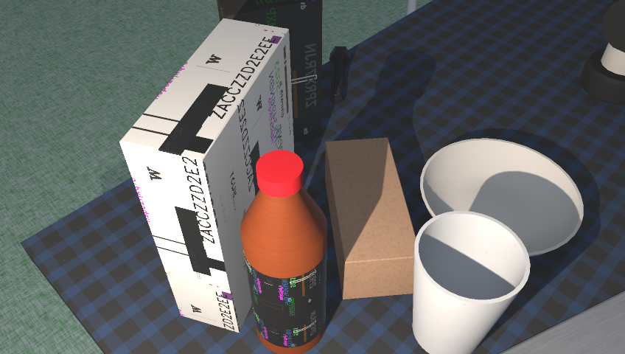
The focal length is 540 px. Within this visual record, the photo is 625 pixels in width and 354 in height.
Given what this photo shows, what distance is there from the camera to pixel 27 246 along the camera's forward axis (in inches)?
21.39

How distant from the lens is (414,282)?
0.421 metres

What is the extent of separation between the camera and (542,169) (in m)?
0.579

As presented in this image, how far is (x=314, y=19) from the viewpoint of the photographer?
53.9 centimetres

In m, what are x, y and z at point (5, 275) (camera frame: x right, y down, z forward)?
(-0.730, 0.234, 1.285)

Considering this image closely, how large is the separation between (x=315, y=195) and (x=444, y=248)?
0.181m

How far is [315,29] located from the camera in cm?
54.7

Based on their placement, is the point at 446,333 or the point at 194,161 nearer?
the point at 194,161

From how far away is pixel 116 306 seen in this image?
1.625 feet

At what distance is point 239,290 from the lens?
448 mm

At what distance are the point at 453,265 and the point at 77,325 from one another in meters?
1.002

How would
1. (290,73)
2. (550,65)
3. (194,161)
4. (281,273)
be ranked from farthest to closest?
(550,65)
(290,73)
(281,273)
(194,161)

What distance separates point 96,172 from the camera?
1521mm

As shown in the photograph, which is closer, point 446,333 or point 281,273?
point 281,273

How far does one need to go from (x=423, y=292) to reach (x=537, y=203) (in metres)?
0.236

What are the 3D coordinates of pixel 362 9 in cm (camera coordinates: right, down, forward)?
(20.0, -66.3, 214.4)

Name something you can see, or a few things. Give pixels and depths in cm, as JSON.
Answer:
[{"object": "cup", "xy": [467, 271], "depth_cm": 46.1}, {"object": "bottle", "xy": [285, 257], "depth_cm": 36.1}, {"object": "box", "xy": [369, 219], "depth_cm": 48.9}]

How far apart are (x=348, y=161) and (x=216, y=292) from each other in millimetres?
190
